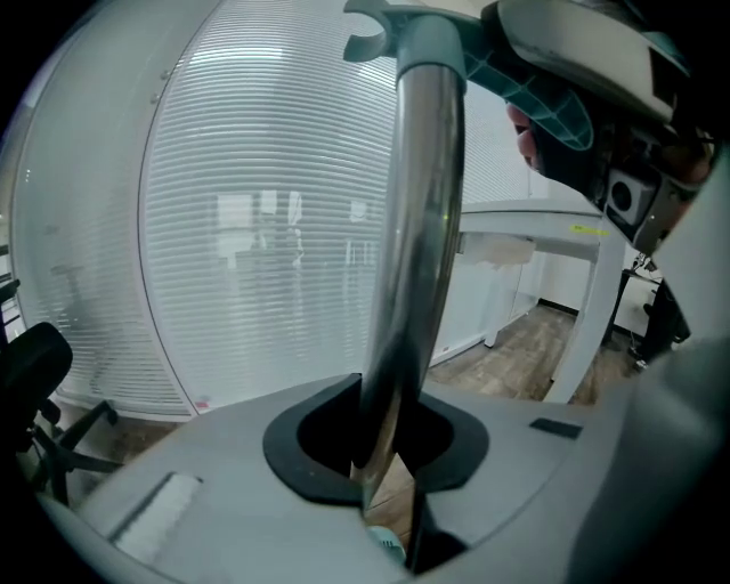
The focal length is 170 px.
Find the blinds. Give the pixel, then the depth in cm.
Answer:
[251, 227], 41.9 cm

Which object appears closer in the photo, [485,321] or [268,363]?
[268,363]

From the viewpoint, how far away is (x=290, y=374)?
601 millimetres

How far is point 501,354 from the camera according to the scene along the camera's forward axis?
975 mm

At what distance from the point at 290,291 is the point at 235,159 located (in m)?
0.428

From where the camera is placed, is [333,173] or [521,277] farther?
[521,277]

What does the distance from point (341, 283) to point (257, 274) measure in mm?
274

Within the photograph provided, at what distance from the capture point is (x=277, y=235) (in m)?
0.460

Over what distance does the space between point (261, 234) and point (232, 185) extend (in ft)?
0.543

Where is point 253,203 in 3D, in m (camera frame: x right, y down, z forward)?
(-0.317, -0.247, 0.402)

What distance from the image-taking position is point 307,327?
1.915 ft

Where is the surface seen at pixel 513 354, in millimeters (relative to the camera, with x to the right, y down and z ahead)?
(1035, 442, 960)

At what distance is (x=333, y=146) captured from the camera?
1.427 feet

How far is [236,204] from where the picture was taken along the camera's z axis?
1.249 feet

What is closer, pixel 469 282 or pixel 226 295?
pixel 226 295

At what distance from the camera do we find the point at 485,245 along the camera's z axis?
0.500 meters

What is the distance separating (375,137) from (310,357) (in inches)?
32.85

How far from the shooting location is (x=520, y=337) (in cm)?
116.7
